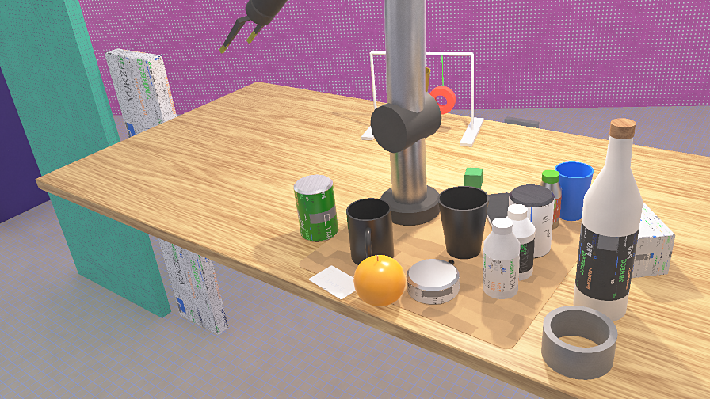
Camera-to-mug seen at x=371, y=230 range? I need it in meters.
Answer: around 1.041 m
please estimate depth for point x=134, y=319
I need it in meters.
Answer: around 2.538 m
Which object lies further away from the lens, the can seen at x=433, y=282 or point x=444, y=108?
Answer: point x=444, y=108
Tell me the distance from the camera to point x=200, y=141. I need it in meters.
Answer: around 1.664 m
